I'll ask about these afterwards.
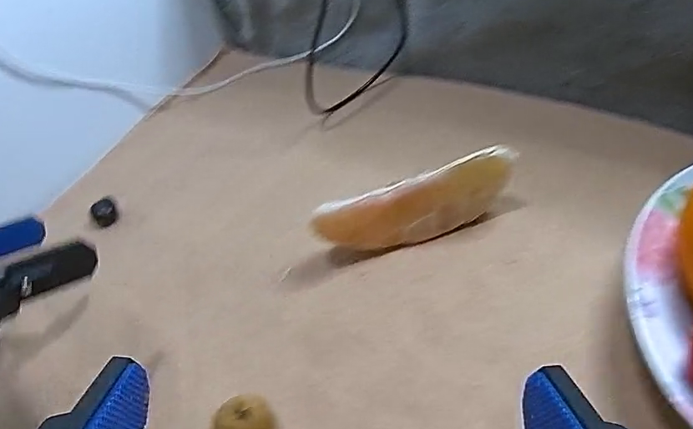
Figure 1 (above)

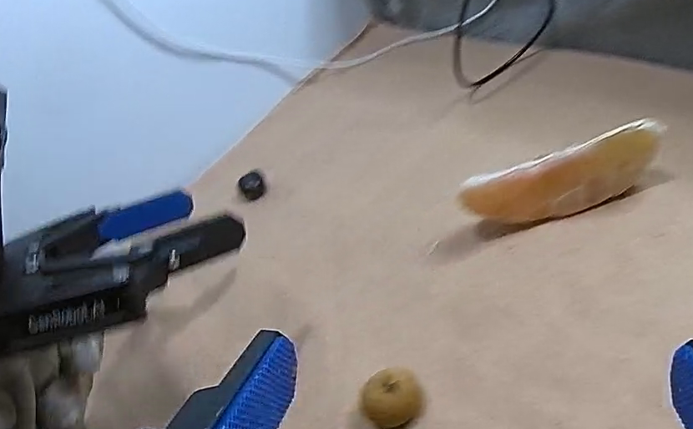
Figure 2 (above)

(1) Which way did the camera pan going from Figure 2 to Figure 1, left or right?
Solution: Right.
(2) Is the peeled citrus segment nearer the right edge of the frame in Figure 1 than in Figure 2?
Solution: No.
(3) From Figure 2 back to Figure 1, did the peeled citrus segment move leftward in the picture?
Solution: Yes.
